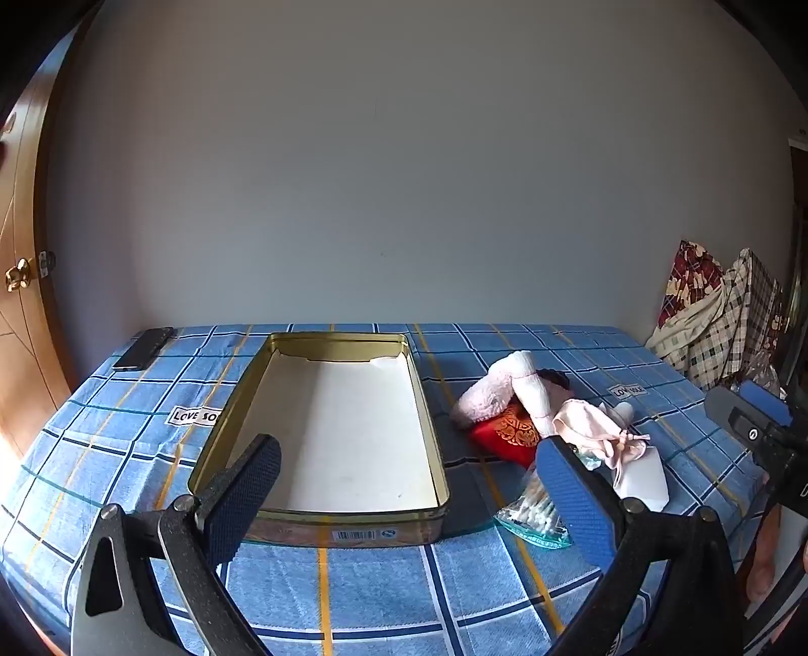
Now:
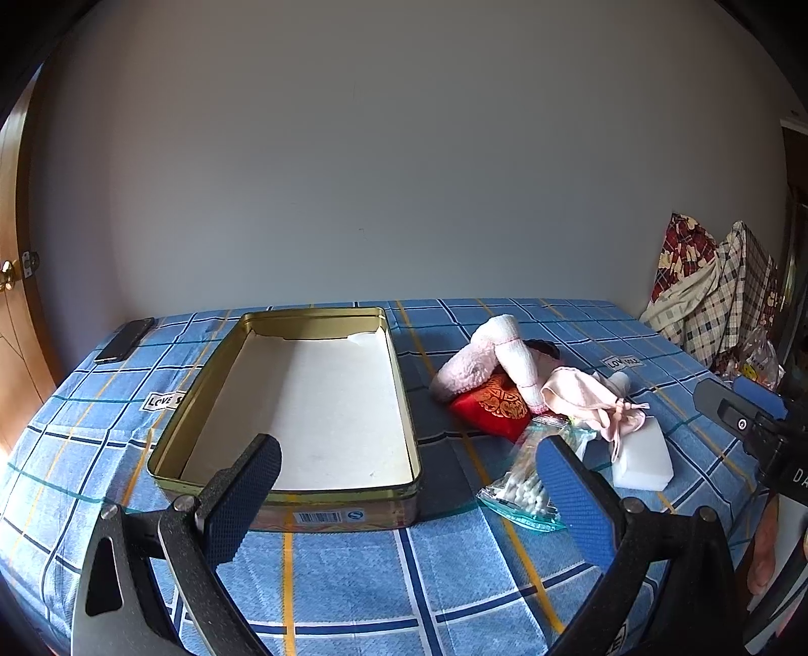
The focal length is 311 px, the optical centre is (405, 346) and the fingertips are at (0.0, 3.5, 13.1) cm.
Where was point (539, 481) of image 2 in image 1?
[549, 503]
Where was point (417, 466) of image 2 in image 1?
[445, 492]
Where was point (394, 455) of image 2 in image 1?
[419, 479]
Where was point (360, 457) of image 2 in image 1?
[387, 479]
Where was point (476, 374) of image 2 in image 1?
[495, 405]
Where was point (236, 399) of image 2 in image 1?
[264, 419]
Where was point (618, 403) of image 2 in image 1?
[622, 434]
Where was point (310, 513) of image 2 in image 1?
[347, 532]
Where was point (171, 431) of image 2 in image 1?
[208, 451]
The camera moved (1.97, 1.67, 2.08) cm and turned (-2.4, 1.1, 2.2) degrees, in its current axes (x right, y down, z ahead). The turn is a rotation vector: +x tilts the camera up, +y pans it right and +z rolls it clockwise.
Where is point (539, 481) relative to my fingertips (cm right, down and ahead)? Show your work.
Match in image 1: (549, 503)
Lens distortion: too large to triangulate
Depth ≈ 17.9 cm
Right of the camera ≈ 9.0 cm
Down from the camera ≈ 9.0 cm
From the fingertips = (right, down, depth) - fingertips = (9.0, 9.0, 17.9) - (0.0, 3.5, 13.1) = (9.0, 5.5, 4.8) cm
Between the fingers? no
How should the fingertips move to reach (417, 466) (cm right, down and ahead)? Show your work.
Match in image 1: (445, 492)
Lens distortion: too large to triangulate
Depth ≈ 17.0 cm
Right of the camera ≈ 0.7 cm
Down from the camera ≈ 6.9 cm
From the fingertips = (right, down, depth) - fingertips = (0.7, 6.9, 17.0) - (0.0, 3.5, 13.1) = (0.7, 3.4, 3.9) cm
Between the fingers? no
